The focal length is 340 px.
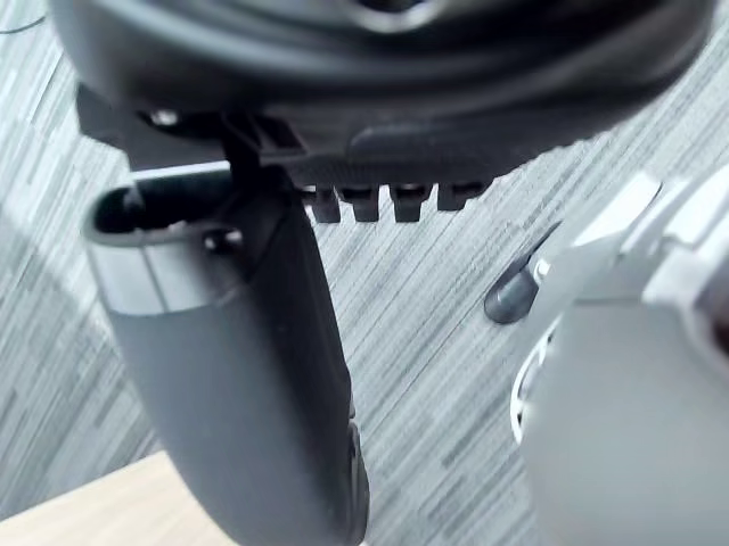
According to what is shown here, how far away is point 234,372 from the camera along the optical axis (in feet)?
0.17

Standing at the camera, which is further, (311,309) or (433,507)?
(433,507)

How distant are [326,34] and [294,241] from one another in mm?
31

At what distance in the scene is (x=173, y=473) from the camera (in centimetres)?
48.7

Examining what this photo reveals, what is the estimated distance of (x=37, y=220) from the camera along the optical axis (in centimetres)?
91.6

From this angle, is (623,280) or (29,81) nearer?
(623,280)

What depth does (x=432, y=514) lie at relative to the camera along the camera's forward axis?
576 millimetres

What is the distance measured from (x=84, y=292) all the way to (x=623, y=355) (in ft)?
3.56

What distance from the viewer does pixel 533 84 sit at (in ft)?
0.15

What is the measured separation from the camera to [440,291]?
585 mm

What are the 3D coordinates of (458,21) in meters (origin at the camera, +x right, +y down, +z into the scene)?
(0.010, -0.029, 0.039)

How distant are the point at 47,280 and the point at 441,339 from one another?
40.55 inches

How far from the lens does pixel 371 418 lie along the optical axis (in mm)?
614

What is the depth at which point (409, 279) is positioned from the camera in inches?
23.69

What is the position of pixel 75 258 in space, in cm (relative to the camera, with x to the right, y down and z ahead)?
(-75.4, -4.6, 86.5)

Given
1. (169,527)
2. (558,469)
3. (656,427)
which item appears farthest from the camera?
(169,527)

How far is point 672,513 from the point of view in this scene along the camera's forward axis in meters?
0.12

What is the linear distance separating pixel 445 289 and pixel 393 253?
11.2cm

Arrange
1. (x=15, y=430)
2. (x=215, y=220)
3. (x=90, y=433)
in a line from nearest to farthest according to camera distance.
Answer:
1. (x=215, y=220)
2. (x=90, y=433)
3. (x=15, y=430)

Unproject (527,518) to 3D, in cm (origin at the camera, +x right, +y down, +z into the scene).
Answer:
(24.1, 37.6, 53.3)

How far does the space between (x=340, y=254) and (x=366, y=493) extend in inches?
22.25

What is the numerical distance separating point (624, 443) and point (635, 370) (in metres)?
0.03

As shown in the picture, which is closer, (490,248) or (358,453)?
(358,453)
